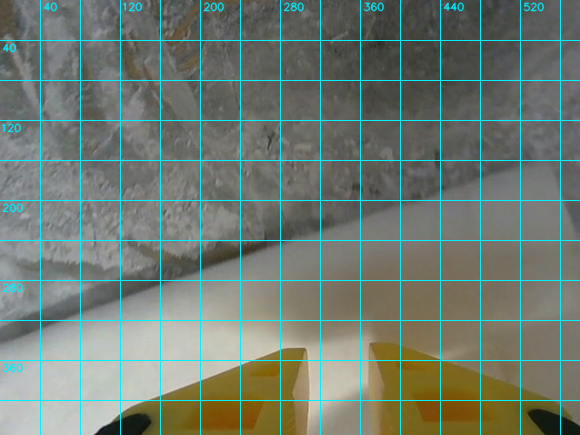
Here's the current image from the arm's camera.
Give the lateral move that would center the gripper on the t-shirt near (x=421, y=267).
right by 0.7 inches
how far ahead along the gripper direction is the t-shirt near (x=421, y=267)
0.4 inches
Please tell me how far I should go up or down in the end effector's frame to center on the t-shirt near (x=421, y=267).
up by 0.7 inches
